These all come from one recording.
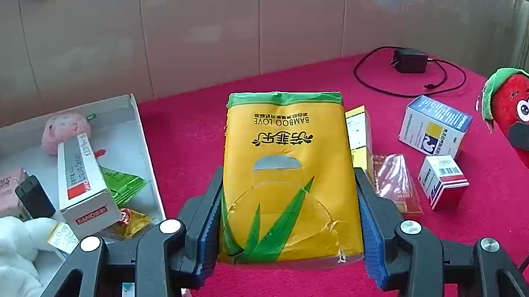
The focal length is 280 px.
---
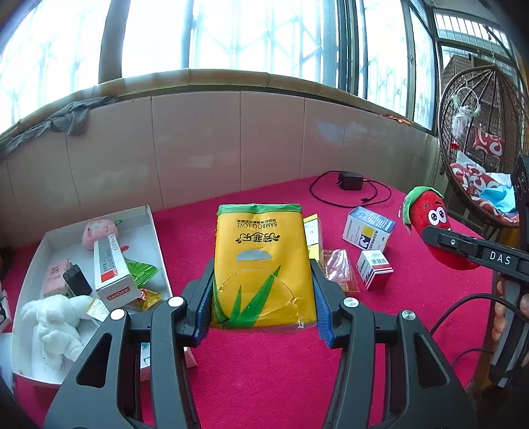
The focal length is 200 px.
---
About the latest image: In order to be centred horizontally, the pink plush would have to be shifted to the right.
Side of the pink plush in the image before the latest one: left.
